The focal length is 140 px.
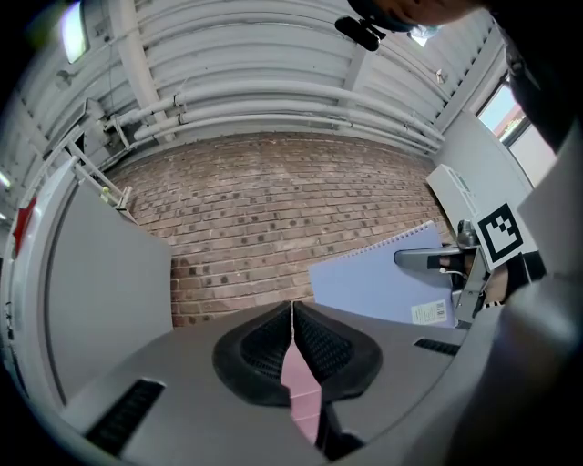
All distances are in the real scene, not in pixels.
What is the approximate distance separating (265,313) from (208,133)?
1.611 metres

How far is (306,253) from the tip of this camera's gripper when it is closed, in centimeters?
58.8

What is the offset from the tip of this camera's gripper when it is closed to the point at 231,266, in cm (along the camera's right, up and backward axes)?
(-29.5, -10.5, -50.8)

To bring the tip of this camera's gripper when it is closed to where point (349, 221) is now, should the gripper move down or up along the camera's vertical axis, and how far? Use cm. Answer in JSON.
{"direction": "up", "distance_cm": 12.6}

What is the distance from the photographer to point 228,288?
0.574 m

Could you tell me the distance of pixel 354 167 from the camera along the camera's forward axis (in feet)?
3.439

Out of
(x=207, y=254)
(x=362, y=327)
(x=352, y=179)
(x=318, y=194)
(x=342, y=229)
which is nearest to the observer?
(x=362, y=327)

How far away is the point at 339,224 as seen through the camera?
0.790 meters

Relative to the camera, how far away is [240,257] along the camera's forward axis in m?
0.642

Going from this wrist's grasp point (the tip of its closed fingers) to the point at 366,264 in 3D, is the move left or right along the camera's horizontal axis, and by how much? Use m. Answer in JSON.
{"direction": "right", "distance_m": 0.128}

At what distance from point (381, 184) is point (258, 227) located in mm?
1065

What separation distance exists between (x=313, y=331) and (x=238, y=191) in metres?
0.861

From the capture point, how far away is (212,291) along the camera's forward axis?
1.830 ft

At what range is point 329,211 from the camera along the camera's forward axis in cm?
81.8

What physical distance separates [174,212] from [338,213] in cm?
101.5

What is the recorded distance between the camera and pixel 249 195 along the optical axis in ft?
2.603

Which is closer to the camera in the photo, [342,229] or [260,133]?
[342,229]

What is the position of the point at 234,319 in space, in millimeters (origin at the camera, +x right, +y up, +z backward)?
(-35, -53, -72)

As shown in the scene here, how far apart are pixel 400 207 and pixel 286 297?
3.585 ft

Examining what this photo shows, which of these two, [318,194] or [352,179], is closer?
[318,194]

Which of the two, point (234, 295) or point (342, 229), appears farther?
point (342, 229)

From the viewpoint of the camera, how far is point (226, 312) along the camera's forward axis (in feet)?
1.740

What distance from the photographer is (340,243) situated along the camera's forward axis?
0.740 meters

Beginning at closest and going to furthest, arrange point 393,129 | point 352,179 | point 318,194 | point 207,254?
point 207,254 → point 318,194 → point 352,179 → point 393,129

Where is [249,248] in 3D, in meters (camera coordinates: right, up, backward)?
(-0.213, -0.074, -0.666)

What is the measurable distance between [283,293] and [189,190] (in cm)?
85.7

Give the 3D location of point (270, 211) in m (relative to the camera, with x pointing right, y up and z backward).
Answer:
(-0.123, 0.123, -0.764)
